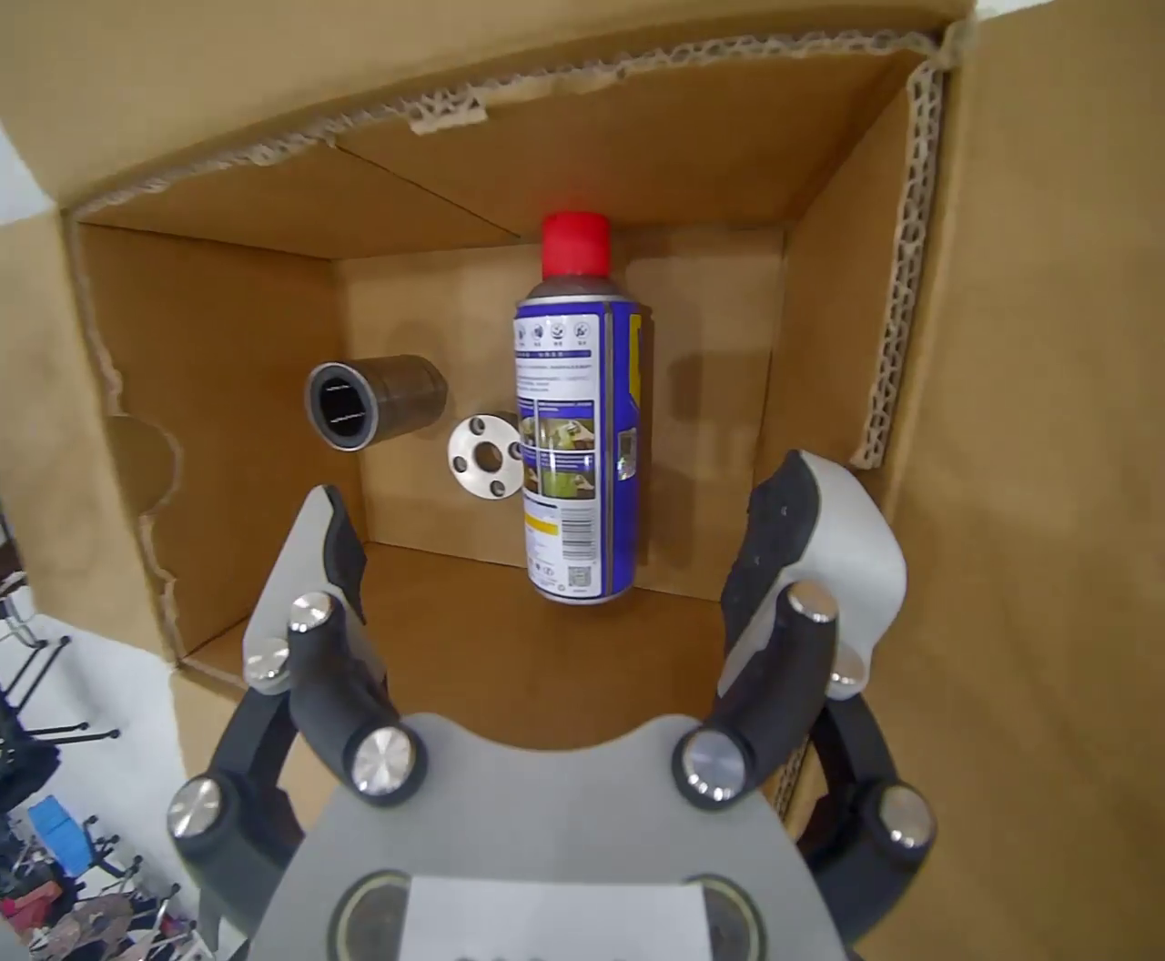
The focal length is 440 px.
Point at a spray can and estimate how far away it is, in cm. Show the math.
Location: (577, 429)
Edge pixels: (516, 409), (641, 409)
Span in the image = 641 - 516 = 125 px
Physical span: about 6.2 cm
Distance = focal length * physical span / span in the image = 440 * 6.2 / 125 = 21.8 cm
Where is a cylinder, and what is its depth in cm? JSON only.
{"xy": [372, 403], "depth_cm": 23.1}
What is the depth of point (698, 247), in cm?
22.0
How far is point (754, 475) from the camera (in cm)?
24.4
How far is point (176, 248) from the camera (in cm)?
19.7
